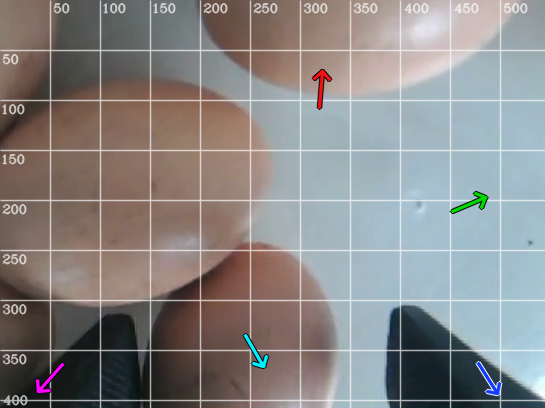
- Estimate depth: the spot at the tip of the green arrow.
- 0.151 metres
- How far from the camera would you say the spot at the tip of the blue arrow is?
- 0.084 metres
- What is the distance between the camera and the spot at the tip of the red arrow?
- 0.096 metres
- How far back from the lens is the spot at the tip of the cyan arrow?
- 0.104 metres
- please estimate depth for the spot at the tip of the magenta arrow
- 0.086 metres
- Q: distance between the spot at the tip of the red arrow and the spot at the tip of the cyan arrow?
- 0.054 metres
